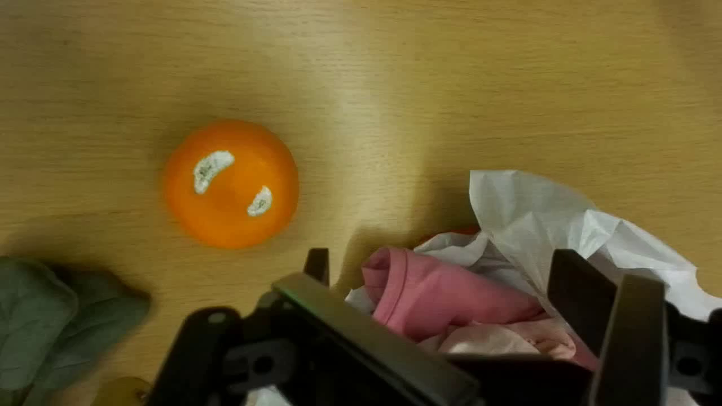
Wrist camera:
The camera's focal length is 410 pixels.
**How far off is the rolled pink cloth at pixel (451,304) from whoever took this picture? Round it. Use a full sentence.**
In camera coordinates, the rolled pink cloth at pixel (451,304) has a depth of 28 cm.

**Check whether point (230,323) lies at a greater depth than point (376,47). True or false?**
false

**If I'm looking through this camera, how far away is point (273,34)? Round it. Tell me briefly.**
The camera is separated from point (273,34) by 27 cm.

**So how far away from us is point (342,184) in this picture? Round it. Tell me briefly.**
Point (342,184) appears at a camera distance of 30 cm.

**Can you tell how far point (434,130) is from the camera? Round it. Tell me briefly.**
Point (434,130) has a depth from the camera of 31 cm.

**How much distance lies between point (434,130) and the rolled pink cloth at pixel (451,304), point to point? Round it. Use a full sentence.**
A straight line from point (434,130) to the rolled pink cloth at pixel (451,304) would be 13 cm long.

